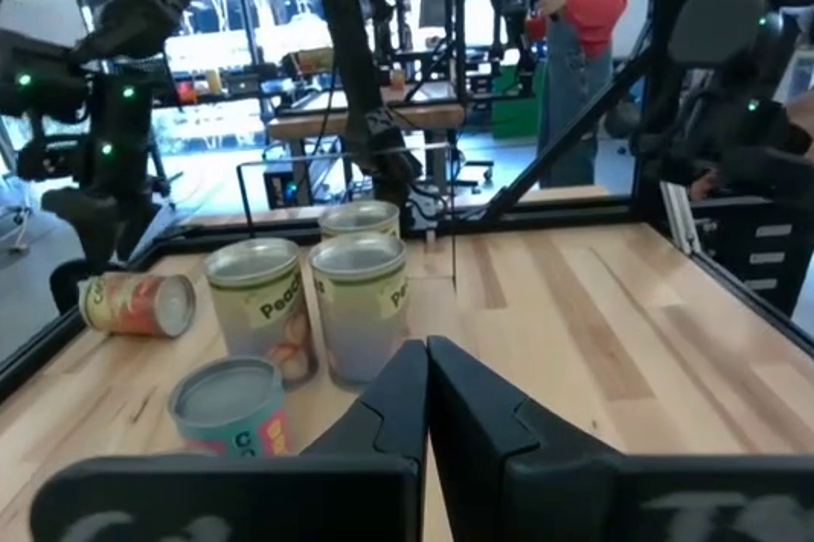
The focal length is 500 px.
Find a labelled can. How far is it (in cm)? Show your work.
Location: (255, 267)
Edges: (218, 322), (306, 307)
Apparent span = sqrt((306 - 218)**2 + (322 - 307)**2) = 89 px
Real span ~ 6.1 cm
Distance = focal length * real span / apparent span = 500 * 6.1 / 89 = 34.3 cm
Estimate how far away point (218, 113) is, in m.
4.090
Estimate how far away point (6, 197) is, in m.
3.818
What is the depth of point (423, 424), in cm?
6.8
